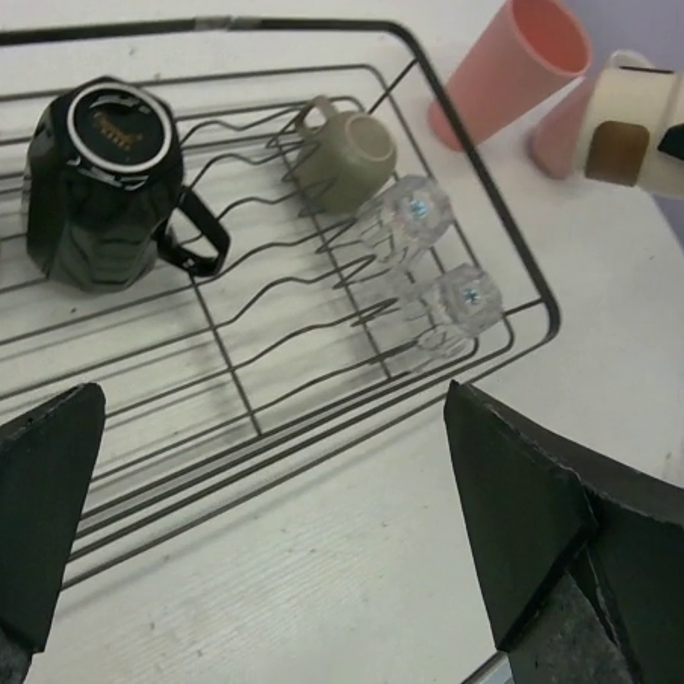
> Relative to the gripper, which way, right or left in the camera view, is the black mug at (x=105, y=188)'s sideways misalignment?
Left
> Pulling the pale pink mug at (x=509, y=79) to centre it in the picture: is the leading edge its right or left side?
Left
> To make the black mug at (x=105, y=188) as far from the camera as the pale pink mug at (x=509, y=79), which way would the black mug at (x=105, y=188) need to move, toward the camera or away from the camera?
Away from the camera
> Which side of the black mug at (x=105, y=188), left or right in the camera view, faces away from the pale pink mug at (x=509, y=79)?
Left
> In a y-up frame laid over the photo, is the y component of the offset vector from the black mug at (x=105, y=188) toward the pale pink mug at (x=509, y=79) negative or positive?
Positive
